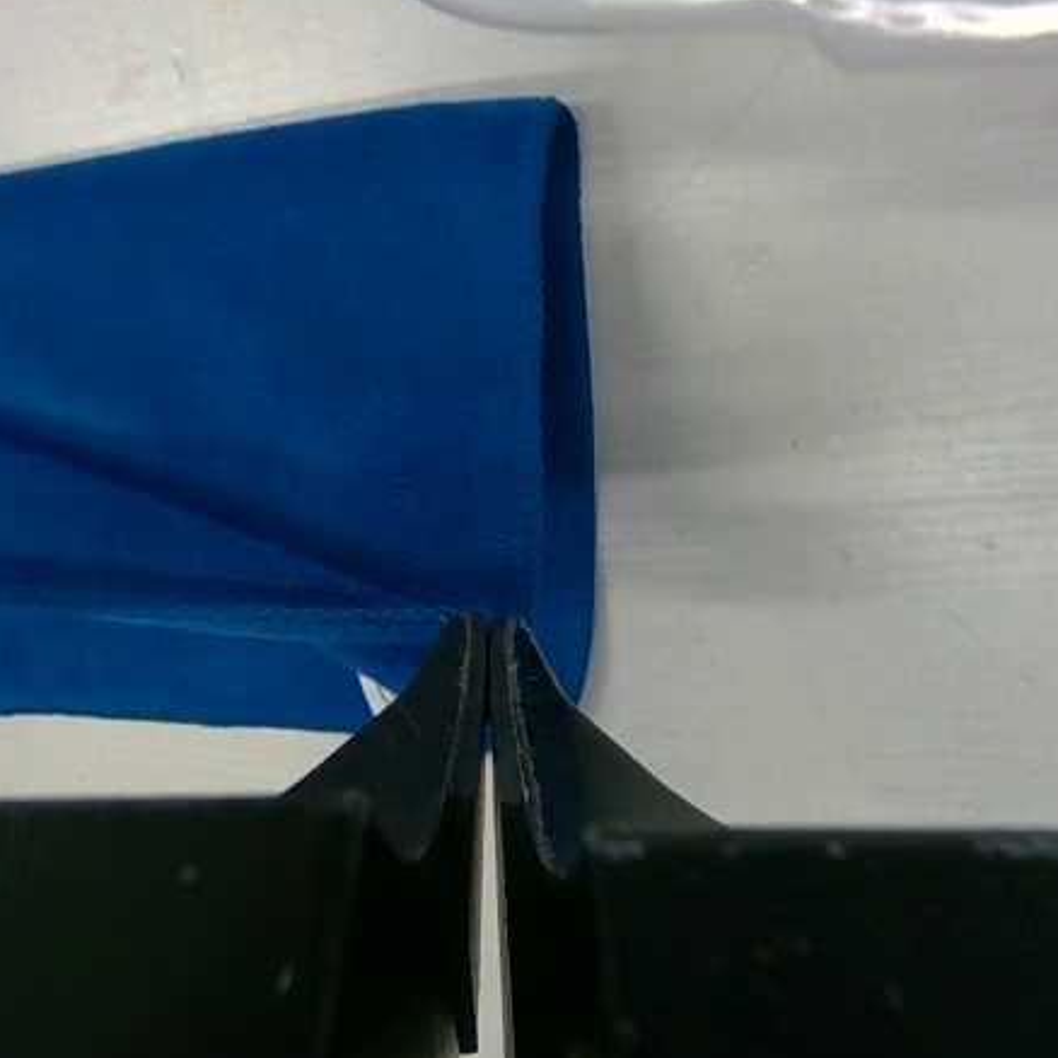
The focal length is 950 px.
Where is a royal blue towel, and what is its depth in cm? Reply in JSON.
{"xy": [165, 433], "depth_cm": 23.4}
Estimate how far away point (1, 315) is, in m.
0.236
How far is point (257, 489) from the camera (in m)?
0.231
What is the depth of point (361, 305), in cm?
21.0
